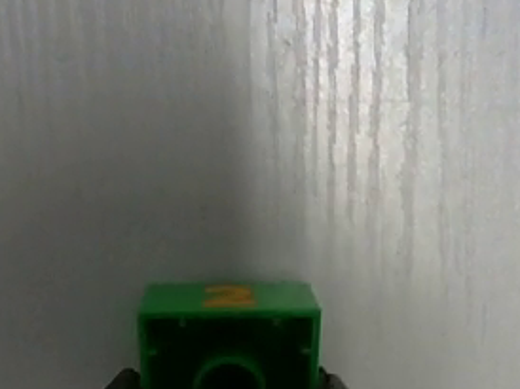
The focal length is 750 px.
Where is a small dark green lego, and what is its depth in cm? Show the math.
Position in the image: (230, 351)
Edges: (143, 379), (315, 379)
Span in the image = 315 - 143 = 172 px
Actual span ≈ 3.1 cm
Depth = focal length * actual span / span in the image = 750 * 3.1 / 172 = 13.5 cm
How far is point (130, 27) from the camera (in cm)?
13.5
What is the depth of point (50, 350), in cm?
15.0
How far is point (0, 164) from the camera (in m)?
0.140
